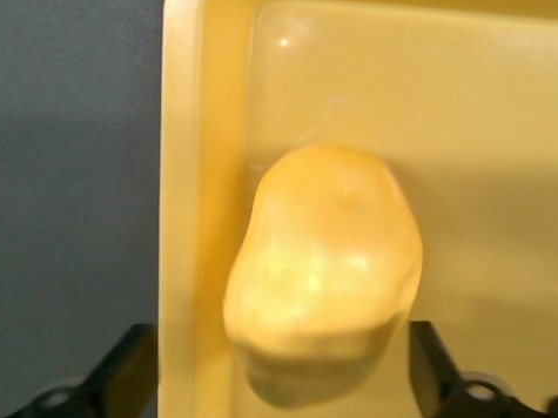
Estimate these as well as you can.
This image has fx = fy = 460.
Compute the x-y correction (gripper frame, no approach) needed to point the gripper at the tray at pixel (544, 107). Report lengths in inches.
Right: 4.0 inches / up: 3.6 inches.

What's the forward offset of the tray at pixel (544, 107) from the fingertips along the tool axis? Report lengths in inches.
0.9 inches.

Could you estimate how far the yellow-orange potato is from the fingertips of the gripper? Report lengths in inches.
1.8 inches.

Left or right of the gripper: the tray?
Right.

